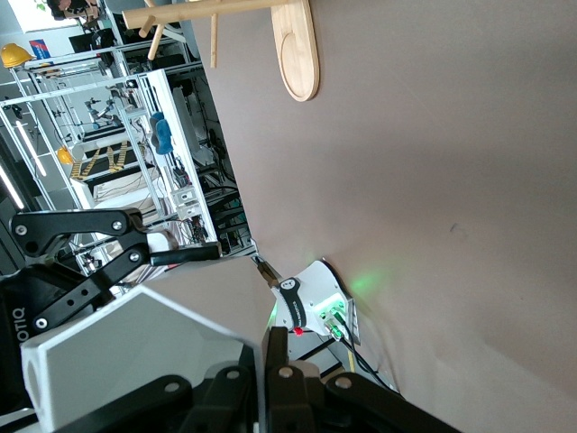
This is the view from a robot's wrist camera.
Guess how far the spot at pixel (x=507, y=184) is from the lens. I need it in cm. That's 39.4 cm.
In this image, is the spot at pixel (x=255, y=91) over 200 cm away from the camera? No
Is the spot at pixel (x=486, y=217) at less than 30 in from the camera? Yes
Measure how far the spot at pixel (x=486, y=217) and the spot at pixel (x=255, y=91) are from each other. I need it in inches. Close to 28.3 in.
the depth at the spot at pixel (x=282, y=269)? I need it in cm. It's about 133.3 cm away.
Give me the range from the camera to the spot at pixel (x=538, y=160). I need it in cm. Close to 35.4 cm.
